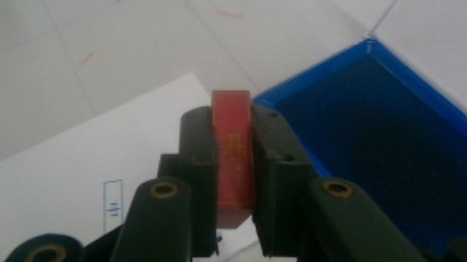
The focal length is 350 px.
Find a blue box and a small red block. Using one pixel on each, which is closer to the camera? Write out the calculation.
Blue box: at (410, 140), depth ~ 16.4 cm
Small red block: at (232, 156), depth ~ 9.3 cm
Depths: 9.3 < 16.4
Closer: small red block
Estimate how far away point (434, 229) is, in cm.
14.2
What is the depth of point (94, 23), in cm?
24.7
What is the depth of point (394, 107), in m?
0.174
